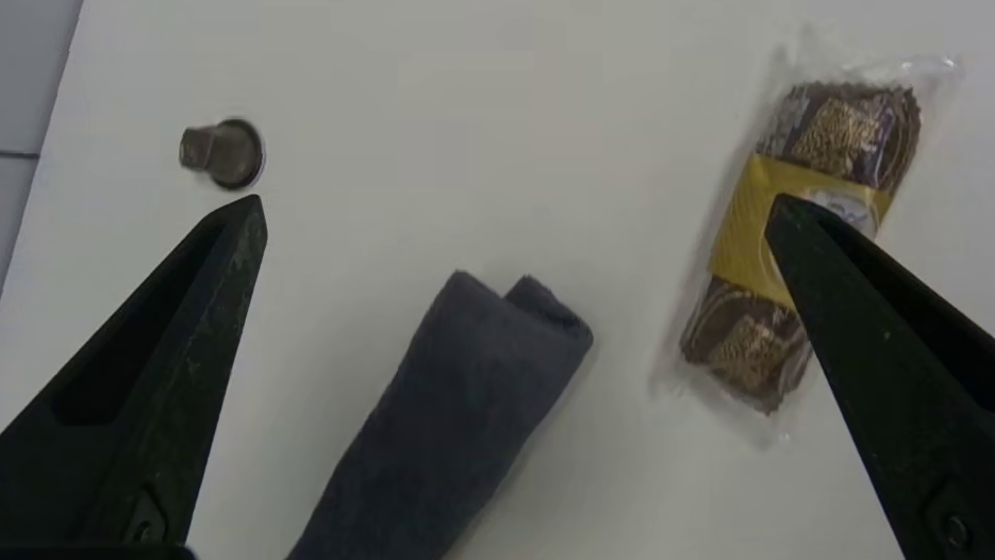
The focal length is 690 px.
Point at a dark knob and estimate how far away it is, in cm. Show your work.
Pixel: (225, 153)
Endpoints: (180, 154), (264, 154)
Span in pixels = 264 - 180 = 84 px
Physical span ~ 3.8 cm
Depth = focal length * physical span / span in pixels = 690 * 3.8 / 84 = 31.2 cm
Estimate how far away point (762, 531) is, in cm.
24.9
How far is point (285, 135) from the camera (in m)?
0.333
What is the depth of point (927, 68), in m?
0.224
